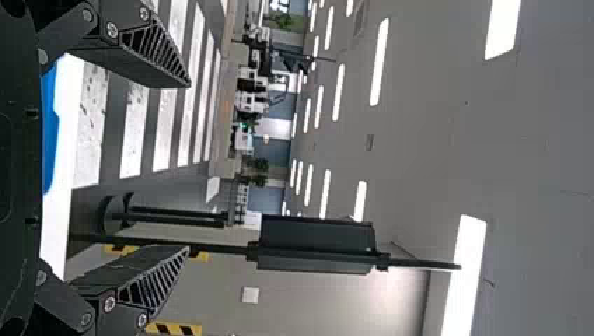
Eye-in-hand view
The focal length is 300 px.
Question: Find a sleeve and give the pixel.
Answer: no sleeve in this image

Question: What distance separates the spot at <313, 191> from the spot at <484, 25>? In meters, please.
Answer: 5.88m

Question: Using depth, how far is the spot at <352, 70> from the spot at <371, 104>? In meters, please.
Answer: 1.46m

